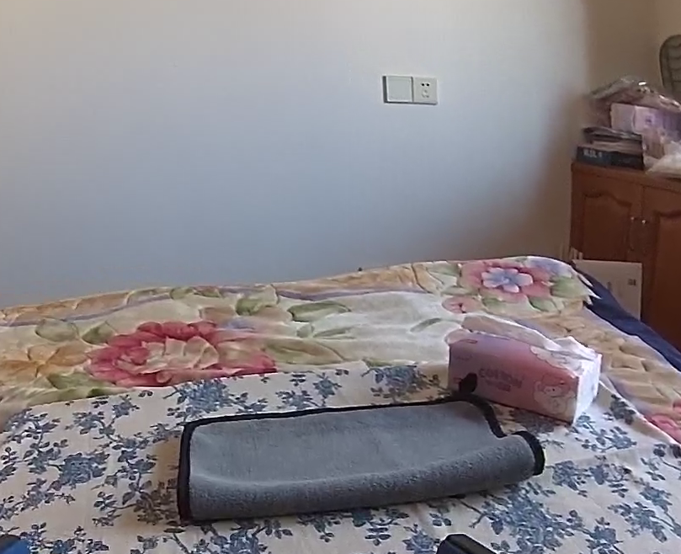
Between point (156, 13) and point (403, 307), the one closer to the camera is point (403, 307).
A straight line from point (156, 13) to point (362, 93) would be 0.7 metres long.
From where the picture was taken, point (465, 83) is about 1.9 metres away.
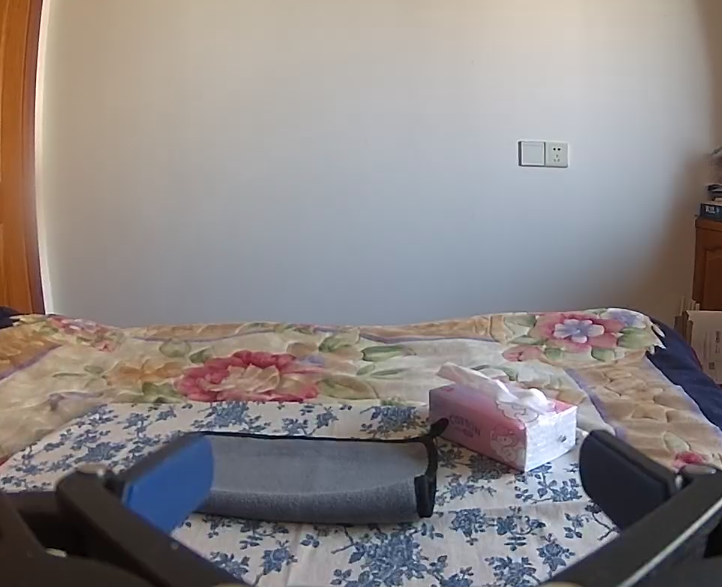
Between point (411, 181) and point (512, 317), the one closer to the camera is point (512, 317).
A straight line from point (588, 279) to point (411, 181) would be 0.7 metres long.
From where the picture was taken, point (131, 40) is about 1.9 metres away.
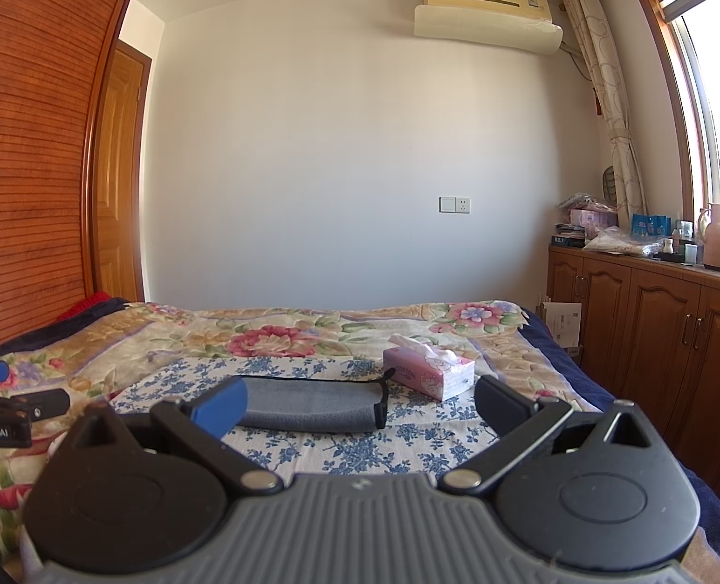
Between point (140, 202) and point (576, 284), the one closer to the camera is point (576, 284).
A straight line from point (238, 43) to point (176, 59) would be 0.5 metres long.
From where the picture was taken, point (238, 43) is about 1.7 metres away.
